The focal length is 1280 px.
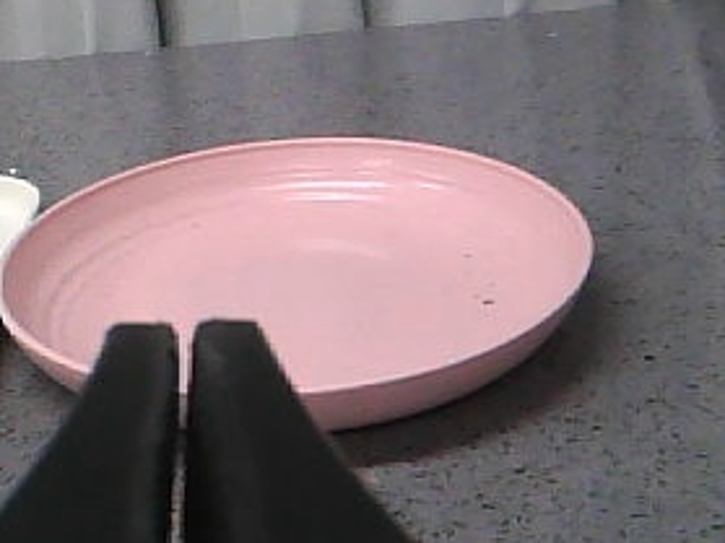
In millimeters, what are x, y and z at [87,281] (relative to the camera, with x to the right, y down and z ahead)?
(-98, 5, 459)

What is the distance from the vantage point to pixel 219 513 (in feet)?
0.293

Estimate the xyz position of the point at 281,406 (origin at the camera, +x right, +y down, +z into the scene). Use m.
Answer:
(-0.006, 0.010, 0.101)

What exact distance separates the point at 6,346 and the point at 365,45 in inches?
15.46

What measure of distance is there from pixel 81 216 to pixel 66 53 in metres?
0.341

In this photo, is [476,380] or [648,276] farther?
[648,276]

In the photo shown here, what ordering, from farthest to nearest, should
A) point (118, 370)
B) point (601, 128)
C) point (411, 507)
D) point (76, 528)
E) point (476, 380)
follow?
point (601, 128) > point (476, 380) > point (411, 507) > point (118, 370) > point (76, 528)

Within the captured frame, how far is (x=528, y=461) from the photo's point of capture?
1.219 ft

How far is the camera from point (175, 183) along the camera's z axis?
20.22 inches

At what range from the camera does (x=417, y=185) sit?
508 mm

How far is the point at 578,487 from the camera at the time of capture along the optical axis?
0.361m

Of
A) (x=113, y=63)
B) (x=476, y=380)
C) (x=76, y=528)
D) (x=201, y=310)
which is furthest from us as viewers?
(x=113, y=63)

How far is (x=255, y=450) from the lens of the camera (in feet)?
0.308

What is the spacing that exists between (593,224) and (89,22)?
399mm

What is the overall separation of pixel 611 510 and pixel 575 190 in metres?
0.212

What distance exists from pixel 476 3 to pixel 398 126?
0.705 ft

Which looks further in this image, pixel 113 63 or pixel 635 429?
pixel 113 63

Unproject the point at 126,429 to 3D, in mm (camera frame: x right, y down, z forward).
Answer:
(-17, 12, 95)

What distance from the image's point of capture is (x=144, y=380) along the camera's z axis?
103mm

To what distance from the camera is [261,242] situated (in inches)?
19.33

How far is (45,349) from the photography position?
38.1 centimetres

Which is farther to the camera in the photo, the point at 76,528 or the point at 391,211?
the point at 391,211

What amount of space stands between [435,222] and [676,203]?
10.0 centimetres
